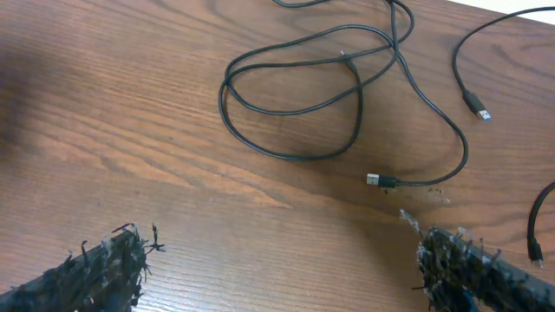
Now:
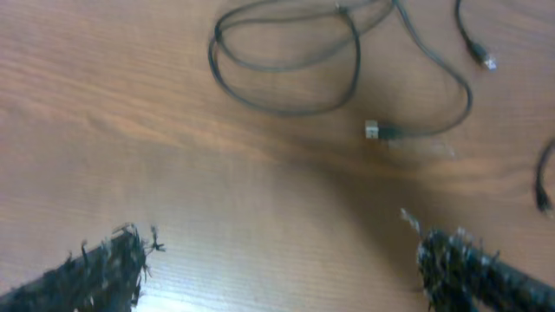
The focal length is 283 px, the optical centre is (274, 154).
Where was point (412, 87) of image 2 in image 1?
[411, 134]
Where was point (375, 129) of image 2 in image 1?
[375, 176]
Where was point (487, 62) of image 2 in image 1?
[482, 112]
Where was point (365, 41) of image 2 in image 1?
[367, 88]
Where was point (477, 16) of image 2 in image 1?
[473, 67]
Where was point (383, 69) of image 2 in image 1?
[384, 116]
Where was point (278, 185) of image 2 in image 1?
[281, 228]
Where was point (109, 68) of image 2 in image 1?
[122, 107]
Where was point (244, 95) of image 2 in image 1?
[251, 138]
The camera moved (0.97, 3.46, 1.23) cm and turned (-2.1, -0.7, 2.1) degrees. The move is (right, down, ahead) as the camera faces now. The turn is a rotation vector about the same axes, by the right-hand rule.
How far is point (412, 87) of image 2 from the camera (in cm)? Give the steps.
Match in image 1: (411, 134)
Lens distortion: small
With the camera's turn undone = (411, 134) rotated by (2.1, 0.7, -2.1) degrees = (415, 118)
Shift in y = 118 - 87 = 31 px
Pixels from centre = 118 - 154 = -36 px
Depth = (focal length × move down - pixels from centre × move ahead) / shift = (283 × 3.46 - (-36) × 1.23) / 31 = (979.18 - (-44.28)) / 31 = 1023.46 / 31 = 33.0 cm
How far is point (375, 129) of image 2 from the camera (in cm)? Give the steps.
Match in image 1: (375, 176)
Lens distortion: small
With the camera's turn undone = (375, 176) rotated by (2.1, 0.7, -2.1) degrees = (379, 162)
Shift in y = 162 - 129 = 33 px
Pixels from centre = 162 - 154 = 8 px
Depth = (focal length × move down - pixels from centre × move ahead) / shift = (283 × 3.46 - 8 × 1.23) / 33 = (979.18 - 9.84) / 33 = 969.34 / 33 = 29.4 cm
